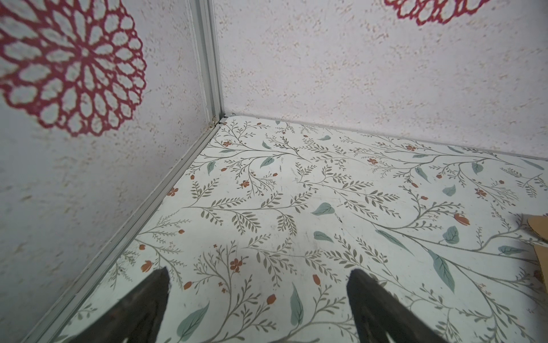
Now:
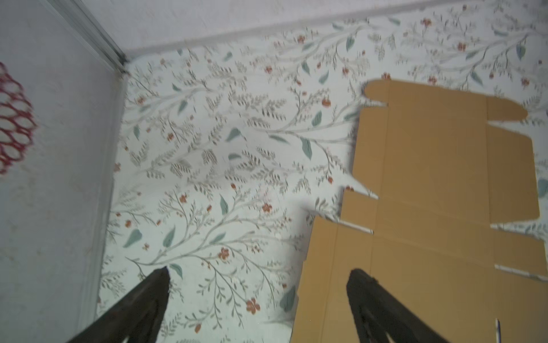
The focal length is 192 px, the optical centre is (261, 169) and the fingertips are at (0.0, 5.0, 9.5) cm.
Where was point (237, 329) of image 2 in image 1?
out of view
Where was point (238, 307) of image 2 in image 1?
out of view
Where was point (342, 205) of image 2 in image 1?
out of view
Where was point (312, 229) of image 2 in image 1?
out of view
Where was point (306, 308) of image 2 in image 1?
out of view
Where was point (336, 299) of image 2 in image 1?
out of view
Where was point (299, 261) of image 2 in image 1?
out of view
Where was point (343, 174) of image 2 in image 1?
out of view
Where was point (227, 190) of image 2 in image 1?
[305, 282]
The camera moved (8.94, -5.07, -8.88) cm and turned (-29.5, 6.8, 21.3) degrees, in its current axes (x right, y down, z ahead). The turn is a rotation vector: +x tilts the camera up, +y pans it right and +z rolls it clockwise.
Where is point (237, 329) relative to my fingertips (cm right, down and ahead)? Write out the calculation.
In image 1: out of view, so can't triangulate
Estimated depth: about 25.4 cm
Right of the camera: about -3.0 cm
Down from the camera: about 19.9 cm
From the fingertips = (right, down, depth) - fingertips = (-3.0, 19.9, 25.4) - (0.0, 5.0, 9.5) = (-3.0, 14.9, 15.9) cm
Between the fingers? no
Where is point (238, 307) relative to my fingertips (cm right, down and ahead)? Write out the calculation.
In image 1: out of view, so can't triangulate
Estimated depth: about 26.1 cm
Right of the camera: about -3.0 cm
Down from the camera: about 17.5 cm
From the fingertips = (right, down, depth) - fingertips = (-3.0, 17.5, 26.1) - (0.0, 5.0, 9.5) = (-3.0, 12.5, 16.6) cm
Between the fingers? no
